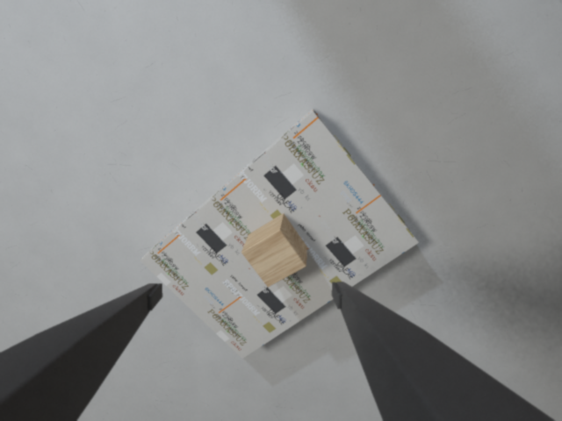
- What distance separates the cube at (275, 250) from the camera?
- 29.0 centimetres.
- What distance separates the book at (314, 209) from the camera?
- 31.6 centimetres.
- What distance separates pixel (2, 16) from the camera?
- 31.7 centimetres.
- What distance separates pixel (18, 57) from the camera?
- 32.8 centimetres.
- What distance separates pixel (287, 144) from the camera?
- 29.9 centimetres.
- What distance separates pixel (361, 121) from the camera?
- 32.1 centimetres.
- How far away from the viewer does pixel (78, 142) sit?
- 35.0 centimetres.
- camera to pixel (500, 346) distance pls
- 38.8 centimetres.
